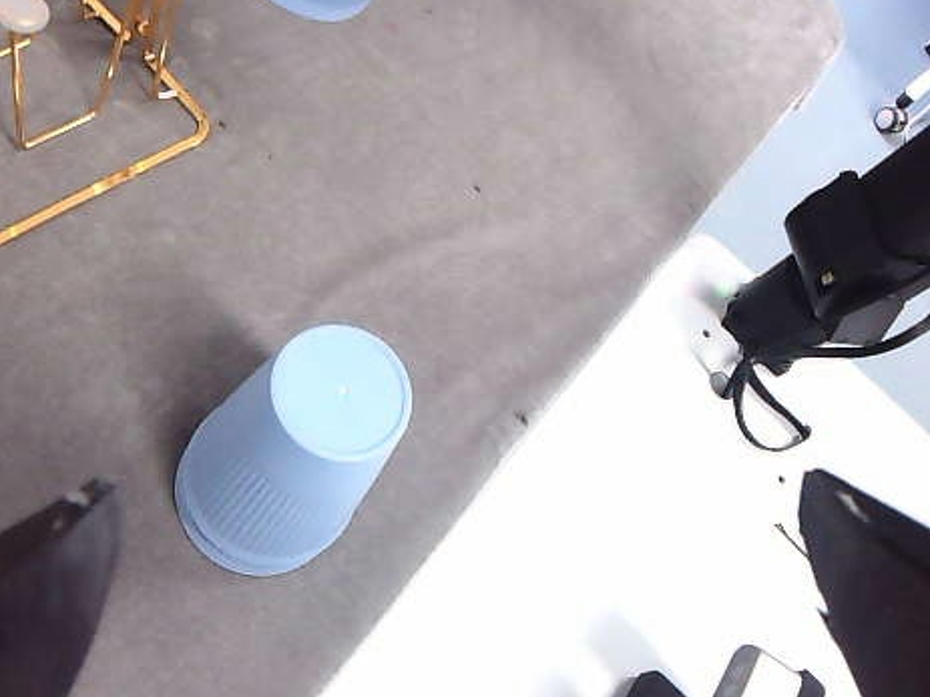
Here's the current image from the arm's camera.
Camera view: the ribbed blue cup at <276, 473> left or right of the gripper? left
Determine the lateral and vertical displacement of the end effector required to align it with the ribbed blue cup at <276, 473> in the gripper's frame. 7.3 cm left, 12.2 cm down
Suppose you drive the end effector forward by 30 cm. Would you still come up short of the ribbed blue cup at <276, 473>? no
